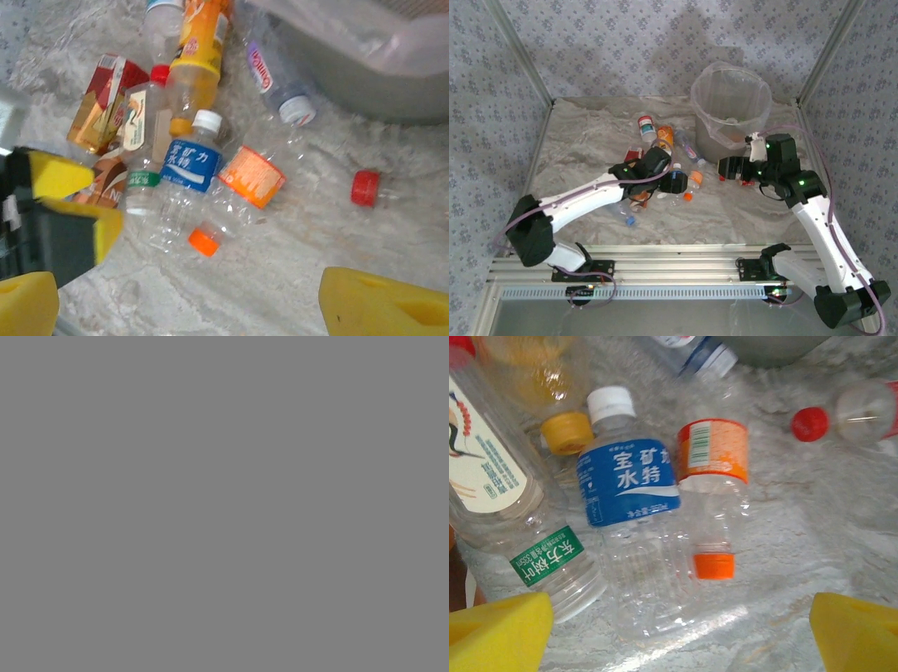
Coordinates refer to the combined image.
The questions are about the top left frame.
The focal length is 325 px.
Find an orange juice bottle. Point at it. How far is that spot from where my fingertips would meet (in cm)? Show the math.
Where the fingertips would meet: pixel (188, 285), depth: about 9.3 cm
Orange juice bottle: pixel (200, 38), depth: about 38.2 cm
Forward = object depth - fingertip depth = 38.2 - 9.3 = 28.9 cm
Right of the fingertips: about 1.8 cm
Down from the fingertips: about -18.3 cm
Total distance = sqrt(forward^2 + right^2 + down^2) = sqrt(28.9^2 + 1.8^2 + (-18.3)^2) = 34.3 cm
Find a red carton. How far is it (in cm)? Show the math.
Location: (97, 100)
Edges: (78, 146), (129, 61)
Size in the image = sqrt((129 - 78)^2 + (146 - 61)^2) = 99 px
Physical size: about 13.4 cm
Distance from the camera = focal length * physical size / size in the image = 325 * 13.4 / 99 = 44.0 cm
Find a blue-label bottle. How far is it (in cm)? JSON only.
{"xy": [192, 167], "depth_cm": 33.4}
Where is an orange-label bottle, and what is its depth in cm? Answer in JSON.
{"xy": [251, 177], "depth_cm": 30.2}
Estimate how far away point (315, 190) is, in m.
0.32
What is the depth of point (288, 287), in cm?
30.9
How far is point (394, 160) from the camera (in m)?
0.29
